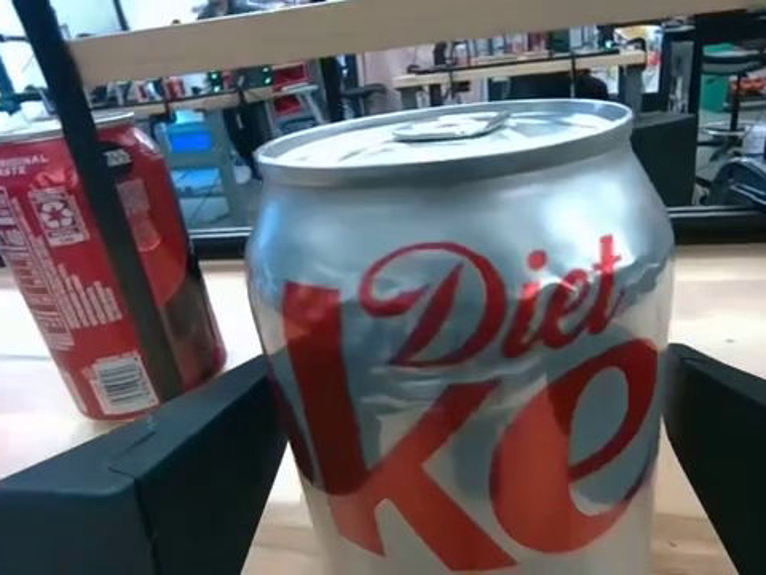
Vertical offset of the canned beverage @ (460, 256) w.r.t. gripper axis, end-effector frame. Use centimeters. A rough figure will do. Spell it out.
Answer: Up four centimetres.
